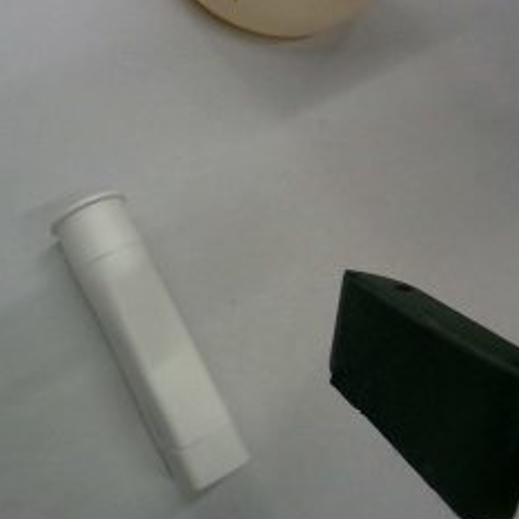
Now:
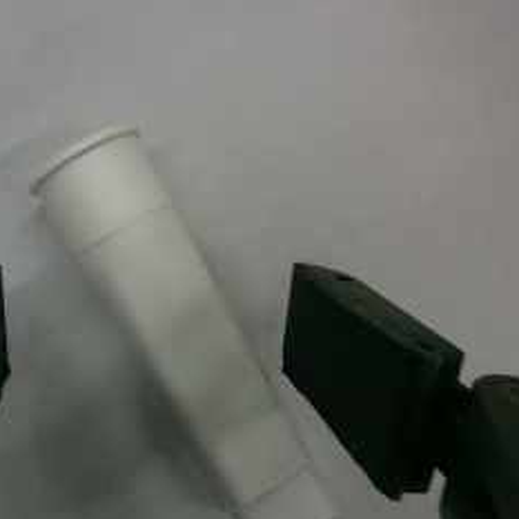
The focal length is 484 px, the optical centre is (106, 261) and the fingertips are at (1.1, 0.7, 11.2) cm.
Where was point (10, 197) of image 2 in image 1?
[31, 237]
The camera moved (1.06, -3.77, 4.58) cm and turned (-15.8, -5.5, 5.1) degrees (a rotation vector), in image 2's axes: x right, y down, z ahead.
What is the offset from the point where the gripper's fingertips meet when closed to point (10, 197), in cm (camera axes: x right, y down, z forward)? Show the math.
In image 1: (31, 237)
Lens distortion: small
Without the rotation = (31, 237) rotated by (15.8, 5.5, -5.1) degrees = (68, 104)
Disparity in y = 104 - 197 = -93 px
Pixels from centre = 104 - 261 = -157 px
Depth = (focal length * move down - pixels from centre * move ahead) / disparity = (484 * (-3.77) - (-157) * 4.58) / (-93) = (-1824.68 - (-719.06)) / (-93) = -1105.62 / (-93) = 11.9 cm
Right of the camera = (x - centre x) * depth / focal length = (10 - 106) * 11.9 / 484 = -2.4 cm
Down from the camera = (y - centre y) * depth / focal length = (197 - 261) * 11.9 / 484 = -1.6 cm
Offset = (right, down, depth) - fingertips = (-2.4, -1.6, 11.9) - (1.1, 0.7, 11.2) = (-3.5, -2.3, 0.7) cm
Between the fingers? no
